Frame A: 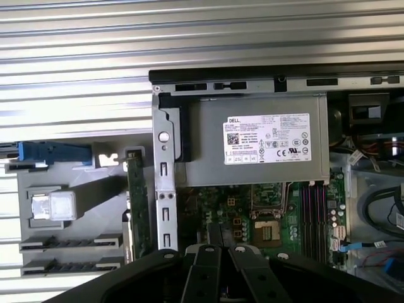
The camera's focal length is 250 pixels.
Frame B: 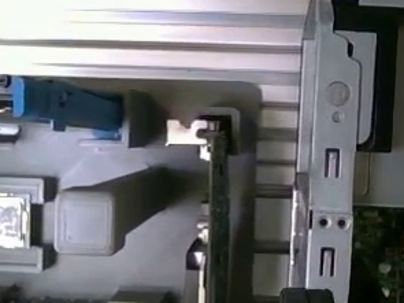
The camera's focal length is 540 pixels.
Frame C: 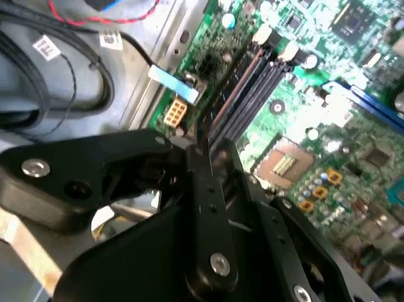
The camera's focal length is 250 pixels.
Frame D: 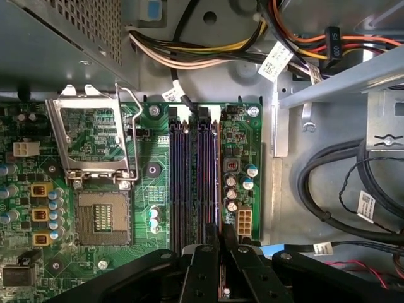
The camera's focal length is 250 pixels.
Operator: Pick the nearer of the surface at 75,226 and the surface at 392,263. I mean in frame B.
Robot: The surface at 75,226.
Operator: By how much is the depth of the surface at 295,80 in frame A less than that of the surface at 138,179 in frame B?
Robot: 10.7 centimeters.
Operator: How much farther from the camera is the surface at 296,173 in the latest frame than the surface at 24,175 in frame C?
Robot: 14.1 centimeters.
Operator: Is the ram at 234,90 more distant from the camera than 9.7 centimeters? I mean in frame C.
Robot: Yes.
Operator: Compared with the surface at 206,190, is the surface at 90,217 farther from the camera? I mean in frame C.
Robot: No.
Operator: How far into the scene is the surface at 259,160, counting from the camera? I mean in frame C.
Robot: 21.7 centimeters.
